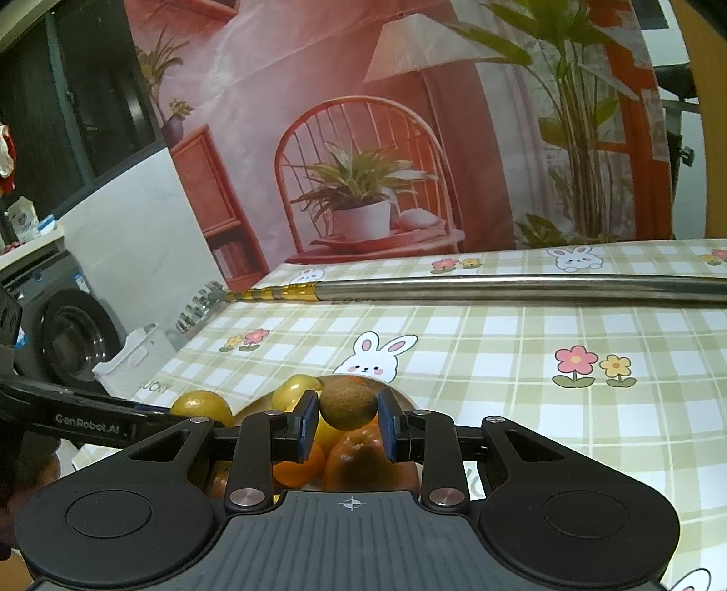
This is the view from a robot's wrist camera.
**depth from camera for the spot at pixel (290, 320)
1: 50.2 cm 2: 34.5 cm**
1

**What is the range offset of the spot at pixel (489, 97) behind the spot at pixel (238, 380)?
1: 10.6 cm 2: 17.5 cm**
1

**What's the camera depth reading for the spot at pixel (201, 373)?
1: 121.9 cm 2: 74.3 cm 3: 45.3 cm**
3

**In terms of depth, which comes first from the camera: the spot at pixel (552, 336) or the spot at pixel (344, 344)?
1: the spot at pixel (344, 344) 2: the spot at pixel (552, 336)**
2

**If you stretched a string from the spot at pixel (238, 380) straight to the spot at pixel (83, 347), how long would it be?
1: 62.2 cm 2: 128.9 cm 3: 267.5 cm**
2

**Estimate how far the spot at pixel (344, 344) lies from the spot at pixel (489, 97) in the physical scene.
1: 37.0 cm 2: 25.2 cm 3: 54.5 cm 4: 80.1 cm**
3

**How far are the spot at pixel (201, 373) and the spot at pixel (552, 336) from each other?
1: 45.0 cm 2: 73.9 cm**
1

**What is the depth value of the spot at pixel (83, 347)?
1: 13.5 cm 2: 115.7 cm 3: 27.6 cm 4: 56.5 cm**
2

